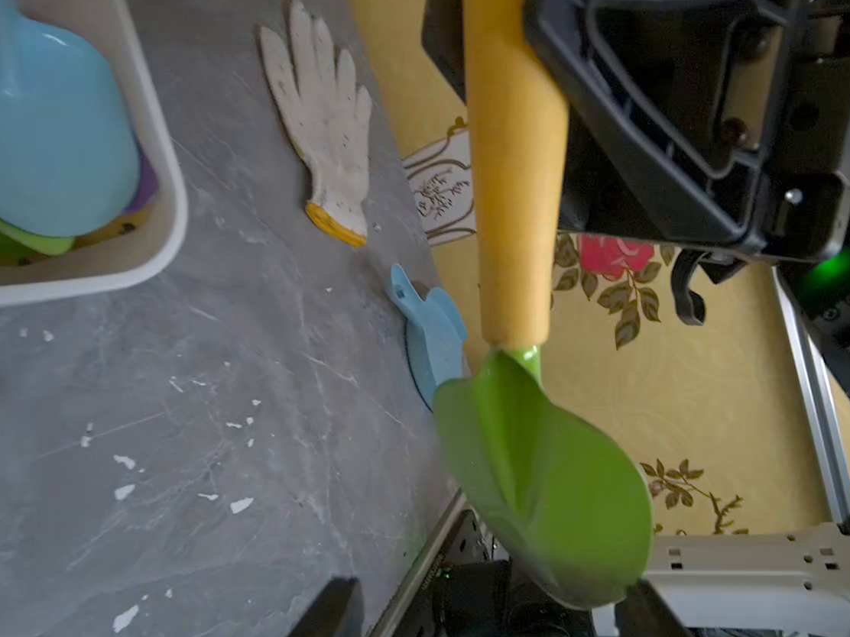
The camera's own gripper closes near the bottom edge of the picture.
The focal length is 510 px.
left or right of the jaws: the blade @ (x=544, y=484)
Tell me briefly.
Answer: Looks like right.
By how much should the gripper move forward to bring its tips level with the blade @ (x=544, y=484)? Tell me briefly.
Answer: About 0.043 m, forward only.
